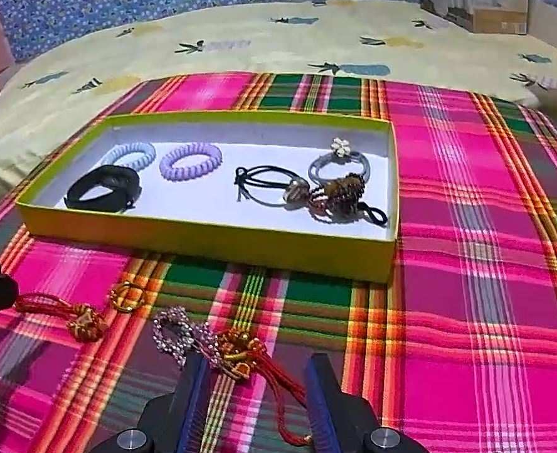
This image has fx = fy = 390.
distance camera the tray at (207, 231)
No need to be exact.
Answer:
219 mm
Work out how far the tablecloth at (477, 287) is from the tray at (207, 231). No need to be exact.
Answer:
166 mm
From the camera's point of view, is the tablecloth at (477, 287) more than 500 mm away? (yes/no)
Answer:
no
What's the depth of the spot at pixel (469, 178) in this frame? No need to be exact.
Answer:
301 mm
